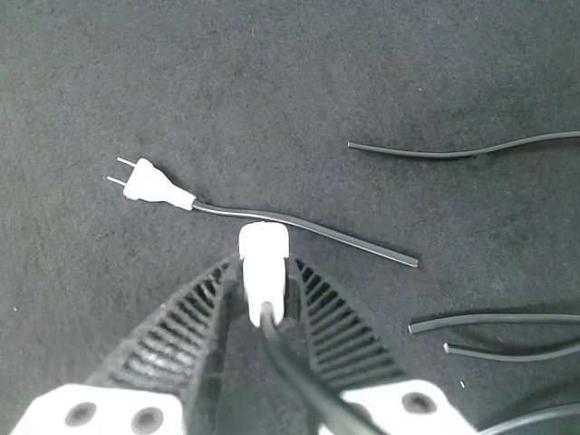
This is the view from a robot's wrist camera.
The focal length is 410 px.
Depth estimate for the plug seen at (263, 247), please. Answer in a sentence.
The plug seen at (263, 247) sits about 0.129 m away.
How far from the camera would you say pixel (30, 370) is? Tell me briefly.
Roughly 0.251 m.
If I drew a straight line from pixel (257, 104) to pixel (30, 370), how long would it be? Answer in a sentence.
It's about 0.214 m.
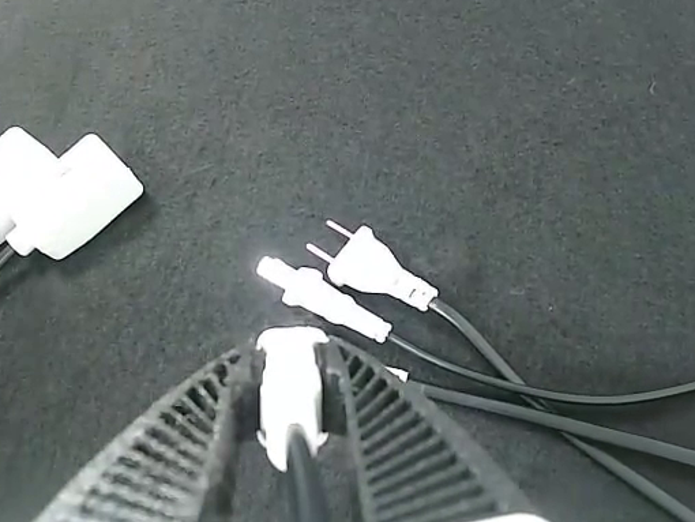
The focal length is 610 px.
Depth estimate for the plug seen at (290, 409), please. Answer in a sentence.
The plug seen at (290, 409) sits about 0.116 m away.
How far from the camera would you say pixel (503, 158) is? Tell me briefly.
Roughly 0.246 m.
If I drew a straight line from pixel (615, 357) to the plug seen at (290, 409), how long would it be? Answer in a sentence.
It's about 0.141 m.
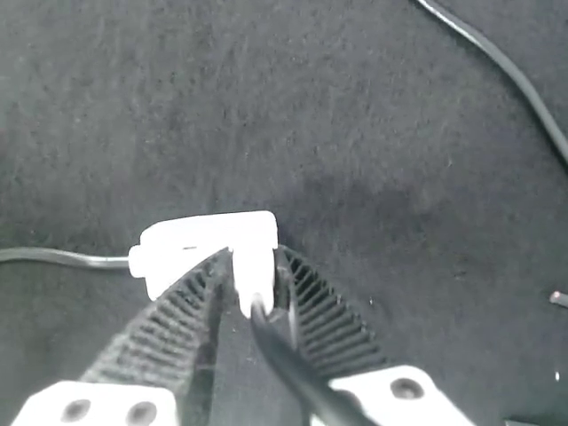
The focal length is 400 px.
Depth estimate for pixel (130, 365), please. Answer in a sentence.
Pixel (130, 365) sits about 0.084 m away.
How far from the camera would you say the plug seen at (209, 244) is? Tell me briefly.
Roughly 0.132 m.
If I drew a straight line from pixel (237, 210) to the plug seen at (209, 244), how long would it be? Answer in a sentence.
It's about 0.028 m.
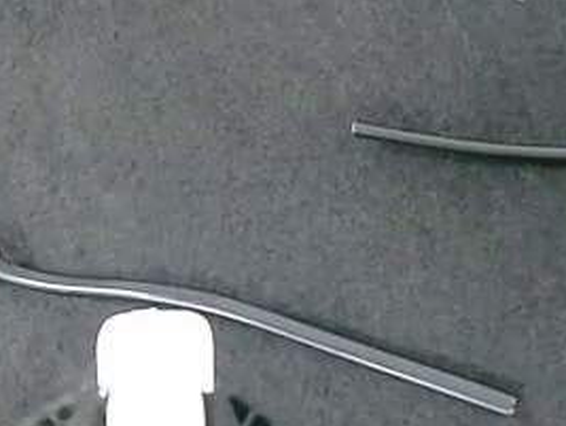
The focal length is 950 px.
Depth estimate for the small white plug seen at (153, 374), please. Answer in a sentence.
The small white plug seen at (153, 374) sits about 0.128 m away.
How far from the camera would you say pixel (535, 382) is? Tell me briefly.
Roughly 0.209 m.
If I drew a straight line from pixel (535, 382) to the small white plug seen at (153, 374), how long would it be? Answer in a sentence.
It's about 0.110 m.
